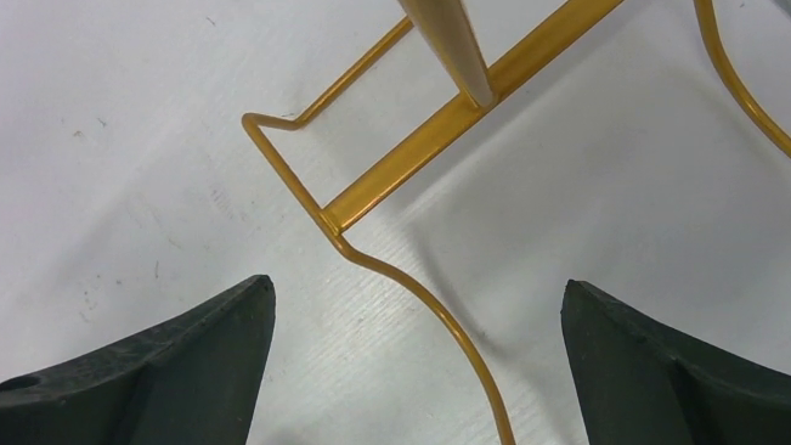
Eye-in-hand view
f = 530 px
Query: Distance from the end of the fingers to the gold rack at pixel 436,139, please. Report lengths in metres.
Result: 0.072
